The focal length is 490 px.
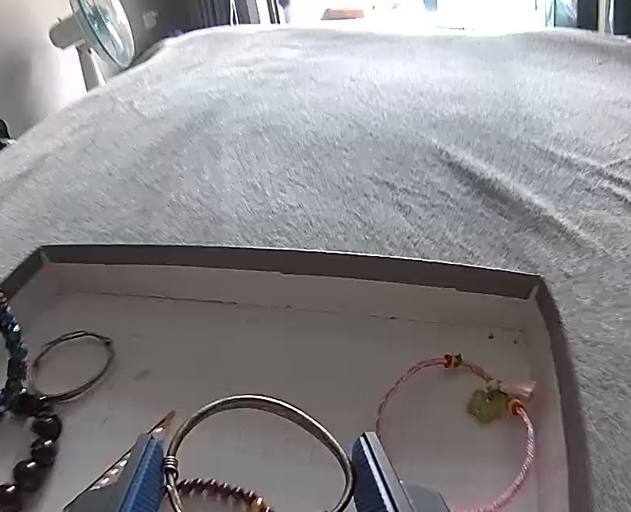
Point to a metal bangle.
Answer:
(260,476)

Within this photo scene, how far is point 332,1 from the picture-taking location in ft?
9.036

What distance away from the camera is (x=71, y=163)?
473 mm

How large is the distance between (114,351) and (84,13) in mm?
1617

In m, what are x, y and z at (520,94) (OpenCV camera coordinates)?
(0.252, -0.202, 0.539)

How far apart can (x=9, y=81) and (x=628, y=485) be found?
188.0 centimetres

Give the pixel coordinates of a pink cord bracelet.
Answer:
[467,436]

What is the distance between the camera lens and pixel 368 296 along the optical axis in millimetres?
247

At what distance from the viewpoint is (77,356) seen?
0.793 feet

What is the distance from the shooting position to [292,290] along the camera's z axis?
256 mm

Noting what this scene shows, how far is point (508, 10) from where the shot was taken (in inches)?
86.48

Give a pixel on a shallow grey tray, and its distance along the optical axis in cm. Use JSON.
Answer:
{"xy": [555, 317], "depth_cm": 20.0}

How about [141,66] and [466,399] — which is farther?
[141,66]

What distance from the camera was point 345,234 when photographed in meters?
0.321

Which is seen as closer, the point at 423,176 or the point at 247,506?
the point at 247,506

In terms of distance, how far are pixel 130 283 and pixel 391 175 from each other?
0.216 m

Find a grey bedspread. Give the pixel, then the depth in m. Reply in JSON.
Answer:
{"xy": [419, 126], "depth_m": 0.458}

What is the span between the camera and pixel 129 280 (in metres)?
0.274

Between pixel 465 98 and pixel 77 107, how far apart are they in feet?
1.756

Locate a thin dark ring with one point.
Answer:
[72, 365]

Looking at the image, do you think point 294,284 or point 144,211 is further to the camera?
point 144,211

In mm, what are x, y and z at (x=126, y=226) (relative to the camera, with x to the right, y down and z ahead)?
(-141, -25, 351)
